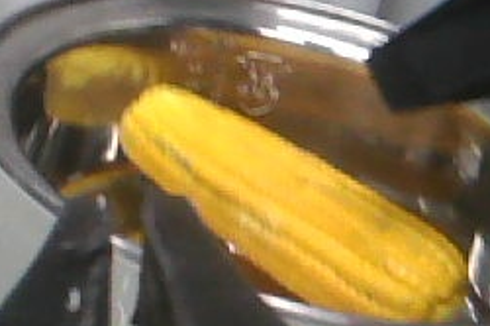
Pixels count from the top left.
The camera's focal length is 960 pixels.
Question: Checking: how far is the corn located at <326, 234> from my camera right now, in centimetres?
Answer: Its depth is about 36.3cm.

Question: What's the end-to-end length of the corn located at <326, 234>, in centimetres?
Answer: Maybe 15.7cm.

